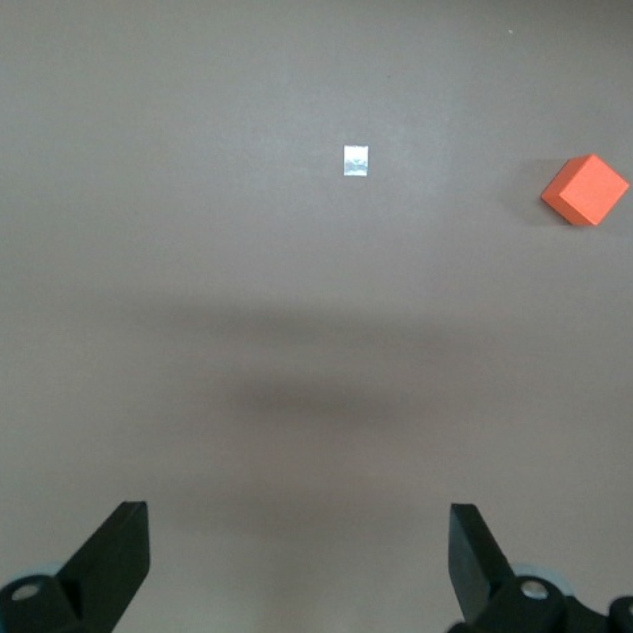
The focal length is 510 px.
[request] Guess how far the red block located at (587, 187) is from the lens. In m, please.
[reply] Roughly 0.482 meters from the viewpoint.
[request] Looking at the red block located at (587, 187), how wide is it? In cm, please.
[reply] That'd be about 6.0 centimeters.
